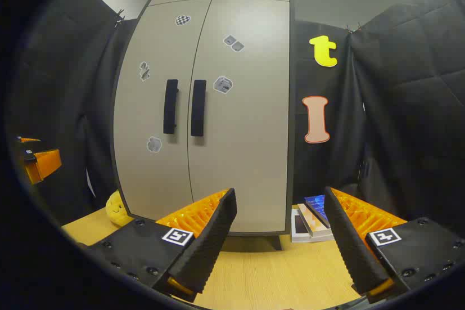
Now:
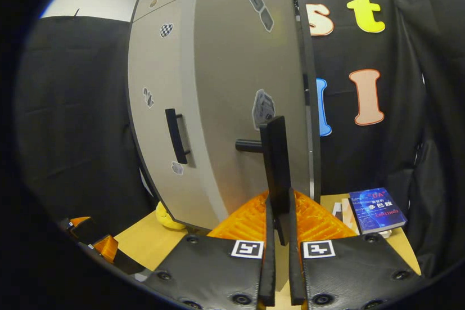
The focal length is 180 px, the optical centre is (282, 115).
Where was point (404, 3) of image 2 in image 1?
[357, 42]
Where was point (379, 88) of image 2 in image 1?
[326, 113]
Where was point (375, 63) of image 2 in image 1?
[324, 91]
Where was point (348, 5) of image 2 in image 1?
[310, 41]
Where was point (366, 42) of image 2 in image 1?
[320, 74]
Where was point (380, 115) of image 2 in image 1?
[327, 136]
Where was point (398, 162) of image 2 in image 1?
[343, 176]
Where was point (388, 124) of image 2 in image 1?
[333, 143]
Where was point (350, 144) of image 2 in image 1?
[300, 159]
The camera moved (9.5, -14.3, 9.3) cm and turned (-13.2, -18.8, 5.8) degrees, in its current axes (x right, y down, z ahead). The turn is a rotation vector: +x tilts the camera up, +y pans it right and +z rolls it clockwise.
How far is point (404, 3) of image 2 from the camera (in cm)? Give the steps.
Same point in image 1: (357, 42)
Lens distortion: too large to triangulate
Depth ≈ 61.8 cm
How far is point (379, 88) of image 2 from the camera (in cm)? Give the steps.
Same point in image 1: (326, 113)
Lens distortion: too large to triangulate
Depth ≈ 82.6 cm
